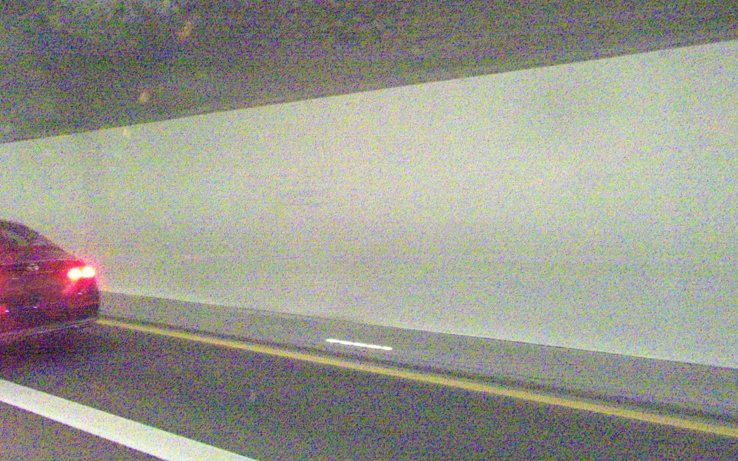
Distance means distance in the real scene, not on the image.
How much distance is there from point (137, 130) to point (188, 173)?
133 centimetres

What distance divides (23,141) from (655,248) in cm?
1189

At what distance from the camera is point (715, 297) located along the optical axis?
538 cm

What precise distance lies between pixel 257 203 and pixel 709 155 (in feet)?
19.1

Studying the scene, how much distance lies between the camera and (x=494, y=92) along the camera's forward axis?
20.2ft

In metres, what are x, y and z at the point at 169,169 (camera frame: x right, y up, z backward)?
(-3.52, 1.04, -9.02)

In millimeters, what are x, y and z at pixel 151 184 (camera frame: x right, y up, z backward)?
(-3962, 810, -9291)

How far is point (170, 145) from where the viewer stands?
888 cm

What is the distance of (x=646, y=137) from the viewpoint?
18.5ft

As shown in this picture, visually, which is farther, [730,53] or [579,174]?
[579,174]

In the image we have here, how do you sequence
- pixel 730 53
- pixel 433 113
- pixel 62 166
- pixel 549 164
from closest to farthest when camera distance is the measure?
pixel 730 53 → pixel 549 164 → pixel 433 113 → pixel 62 166

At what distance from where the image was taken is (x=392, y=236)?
7058 millimetres

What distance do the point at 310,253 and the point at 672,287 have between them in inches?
174

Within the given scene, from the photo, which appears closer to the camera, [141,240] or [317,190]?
[317,190]

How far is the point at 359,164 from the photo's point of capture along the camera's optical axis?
7.24 m

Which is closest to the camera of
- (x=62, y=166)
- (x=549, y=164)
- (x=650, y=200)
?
(x=650, y=200)

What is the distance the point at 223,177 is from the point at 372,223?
2830 mm

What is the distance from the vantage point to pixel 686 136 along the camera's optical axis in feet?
18.0

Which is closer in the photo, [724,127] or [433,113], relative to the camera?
[724,127]

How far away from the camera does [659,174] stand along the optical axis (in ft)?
18.5

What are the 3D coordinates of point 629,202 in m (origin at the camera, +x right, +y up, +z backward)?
(2.75, 0.29, -5.79)

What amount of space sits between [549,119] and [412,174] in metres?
1.78

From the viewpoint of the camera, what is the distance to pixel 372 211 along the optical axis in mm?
7231
